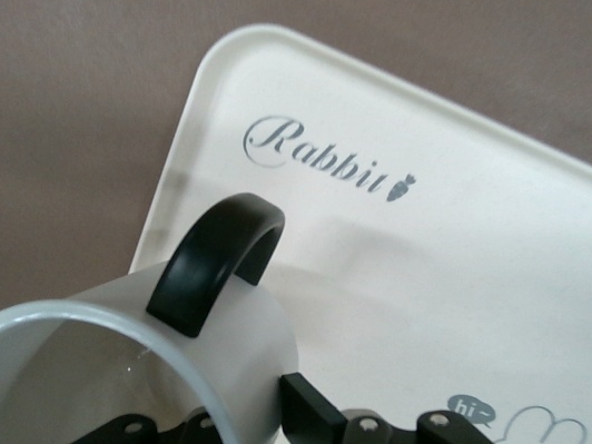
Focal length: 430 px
From point (x=510, y=110), how far is the cup near (x=115, y=382)? Roughly is fine.
21 centimeters
Determine the distance from point (x=286, y=55) to point (x=141, y=288). Roughly is fine.
14 centimeters
Judge whether the cup near (x=115, y=382) lies more than 10 centimeters away from the camera.
yep
Find the depth of point (x=286, y=55). Roughly is fine.
21 centimeters
